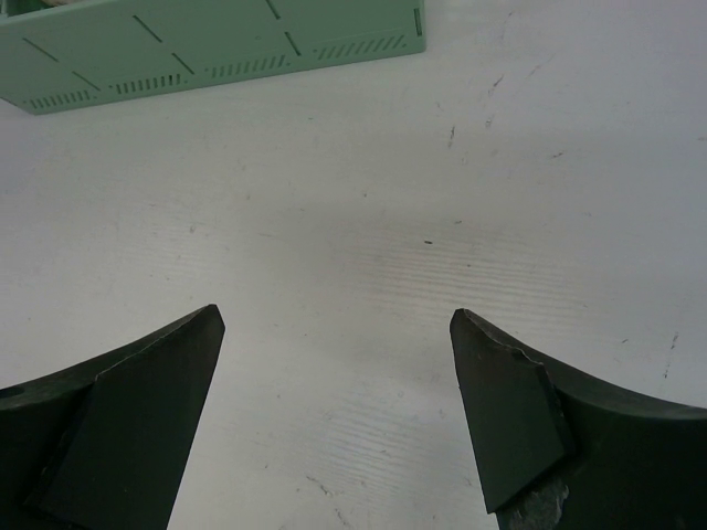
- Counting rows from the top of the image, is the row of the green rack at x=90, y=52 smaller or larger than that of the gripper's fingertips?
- The row number is smaller for the green rack at x=90, y=52.
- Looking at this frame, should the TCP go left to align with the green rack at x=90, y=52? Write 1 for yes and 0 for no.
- 1
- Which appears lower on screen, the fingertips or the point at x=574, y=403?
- The point at x=574, y=403 is lower in the image.
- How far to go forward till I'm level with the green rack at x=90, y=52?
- That'd be 204 mm.
